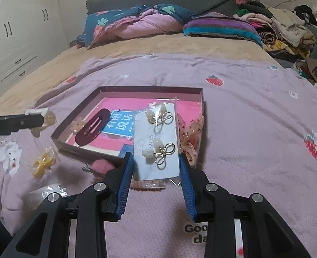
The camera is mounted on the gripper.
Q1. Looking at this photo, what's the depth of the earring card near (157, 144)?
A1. Approx. 13.0 cm.

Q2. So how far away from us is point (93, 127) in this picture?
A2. Approx. 32.9 cm.

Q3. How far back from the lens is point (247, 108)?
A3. Approx. 33.7 cm.

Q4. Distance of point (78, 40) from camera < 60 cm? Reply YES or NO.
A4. NO.

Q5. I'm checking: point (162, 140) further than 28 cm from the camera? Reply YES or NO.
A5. NO.

